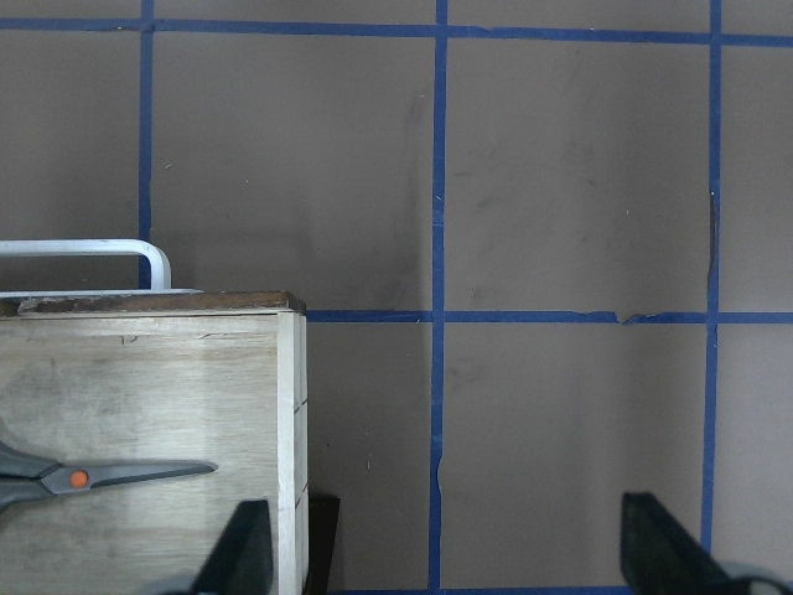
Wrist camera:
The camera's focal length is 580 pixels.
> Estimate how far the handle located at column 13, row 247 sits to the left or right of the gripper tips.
left: 23.5 cm
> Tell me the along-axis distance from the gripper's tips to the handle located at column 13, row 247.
approximately 17.3 cm
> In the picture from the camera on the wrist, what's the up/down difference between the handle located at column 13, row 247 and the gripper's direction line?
up: 7.0 cm
